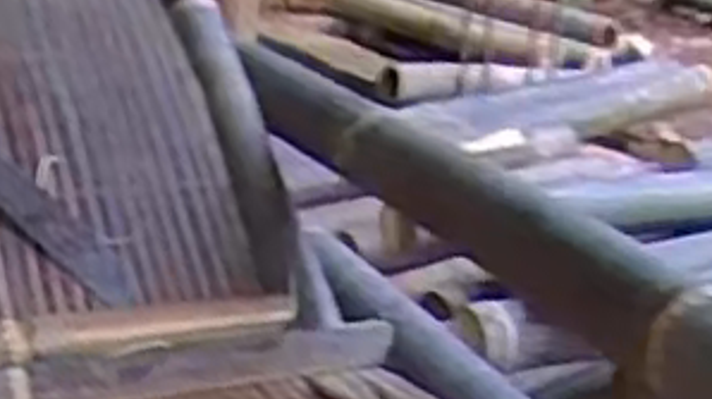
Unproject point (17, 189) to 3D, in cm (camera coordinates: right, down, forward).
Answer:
(-25.3, -0.7, 101.1)

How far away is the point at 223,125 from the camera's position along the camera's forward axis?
3.604 ft

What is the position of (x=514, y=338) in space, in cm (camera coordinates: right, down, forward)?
(13.7, 11.9, 116.1)

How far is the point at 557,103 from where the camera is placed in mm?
1978

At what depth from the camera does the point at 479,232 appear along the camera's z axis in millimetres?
871

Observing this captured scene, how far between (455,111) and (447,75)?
5.2 cm

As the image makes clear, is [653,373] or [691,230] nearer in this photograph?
[653,373]

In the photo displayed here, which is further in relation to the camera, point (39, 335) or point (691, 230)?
point (691, 230)

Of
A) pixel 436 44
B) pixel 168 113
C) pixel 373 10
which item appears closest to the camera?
pixel 168 113

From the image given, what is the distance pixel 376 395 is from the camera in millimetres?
955

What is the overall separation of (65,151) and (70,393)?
217 millimetres

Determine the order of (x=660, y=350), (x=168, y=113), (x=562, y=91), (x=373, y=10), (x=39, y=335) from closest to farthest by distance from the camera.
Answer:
(x=660, y=350) < (x=39, y=335) < (x=168, y=113) < (x=562, y=91) < (x=373, y=10)

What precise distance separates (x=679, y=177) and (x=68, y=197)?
993 millimetres

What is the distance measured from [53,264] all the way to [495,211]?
339 mm

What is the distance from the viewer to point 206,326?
98.8 centimetres

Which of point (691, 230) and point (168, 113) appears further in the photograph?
point (691, 230)

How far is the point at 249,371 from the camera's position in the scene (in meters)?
0.95

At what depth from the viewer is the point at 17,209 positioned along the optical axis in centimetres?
100.0

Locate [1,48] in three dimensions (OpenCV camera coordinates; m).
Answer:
(-0.287, -0.121, 1.098)

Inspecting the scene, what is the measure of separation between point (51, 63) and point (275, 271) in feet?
0.82

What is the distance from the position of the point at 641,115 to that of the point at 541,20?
59.1 cm

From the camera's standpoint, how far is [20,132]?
104.0cm

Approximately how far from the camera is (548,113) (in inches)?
78.18
